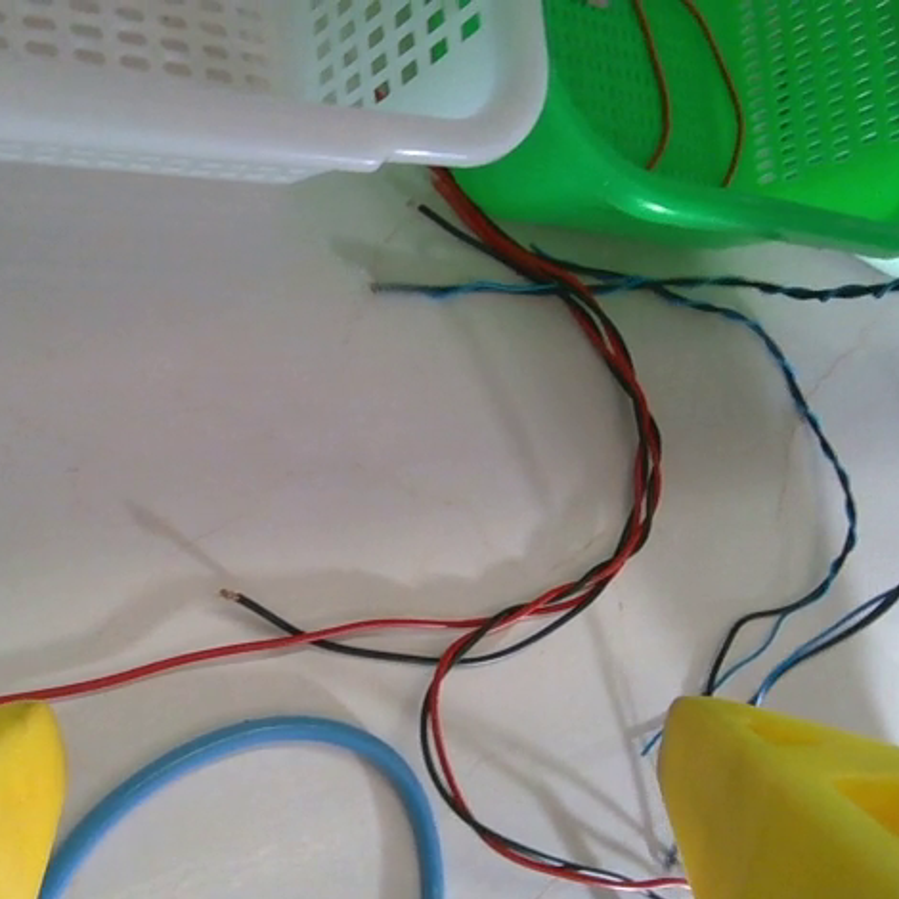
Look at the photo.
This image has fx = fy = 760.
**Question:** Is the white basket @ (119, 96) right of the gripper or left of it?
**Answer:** left

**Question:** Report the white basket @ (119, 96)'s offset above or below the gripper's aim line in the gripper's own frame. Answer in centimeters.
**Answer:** up: 7.2 cm

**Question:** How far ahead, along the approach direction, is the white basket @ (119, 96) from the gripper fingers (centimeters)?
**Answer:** about 11.5 cm

